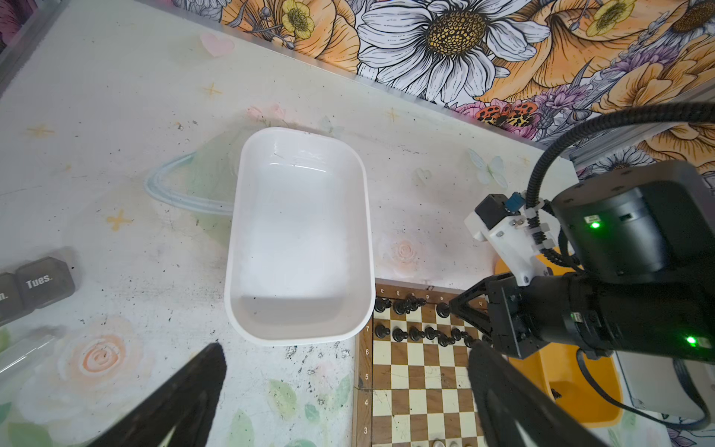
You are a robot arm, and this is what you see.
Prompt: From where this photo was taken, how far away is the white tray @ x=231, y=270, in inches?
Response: Roughly 10.0 in

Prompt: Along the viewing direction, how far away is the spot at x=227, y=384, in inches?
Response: Roughly 10.8 in

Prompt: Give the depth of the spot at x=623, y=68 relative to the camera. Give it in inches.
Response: Roughly 20.2 in

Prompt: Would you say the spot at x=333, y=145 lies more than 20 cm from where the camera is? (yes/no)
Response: Yes

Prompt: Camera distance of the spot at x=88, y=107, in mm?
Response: Roughly 321 mm

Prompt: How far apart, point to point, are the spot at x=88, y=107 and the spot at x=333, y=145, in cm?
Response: Roughly 31.7 cm

